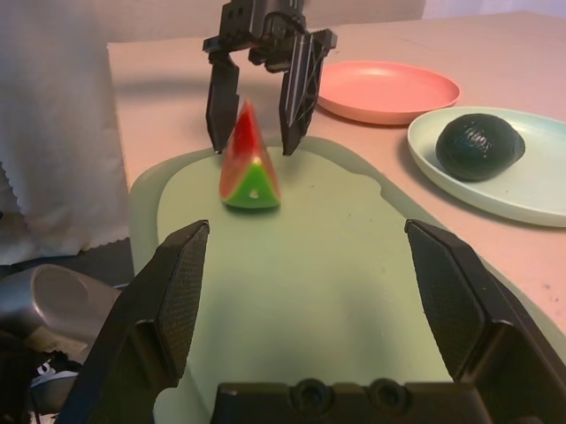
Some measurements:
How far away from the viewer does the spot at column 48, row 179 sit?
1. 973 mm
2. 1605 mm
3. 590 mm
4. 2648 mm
1

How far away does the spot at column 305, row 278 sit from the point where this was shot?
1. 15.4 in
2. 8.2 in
2

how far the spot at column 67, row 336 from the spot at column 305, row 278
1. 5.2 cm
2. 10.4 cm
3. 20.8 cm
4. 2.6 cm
3

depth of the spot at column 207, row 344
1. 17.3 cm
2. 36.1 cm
1

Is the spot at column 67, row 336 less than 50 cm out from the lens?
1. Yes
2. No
1

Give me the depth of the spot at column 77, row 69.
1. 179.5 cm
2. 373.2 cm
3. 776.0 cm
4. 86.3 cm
4

